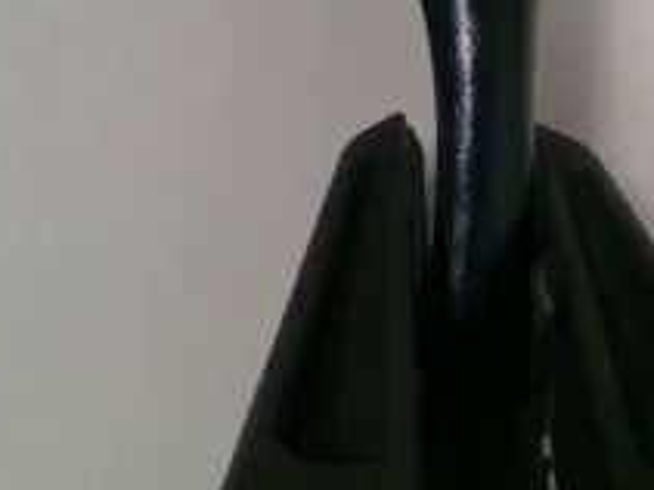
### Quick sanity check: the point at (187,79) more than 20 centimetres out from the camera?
No

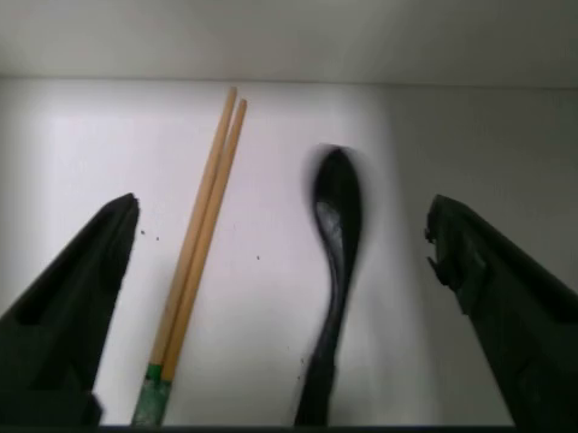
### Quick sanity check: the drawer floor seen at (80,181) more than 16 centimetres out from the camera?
Yes

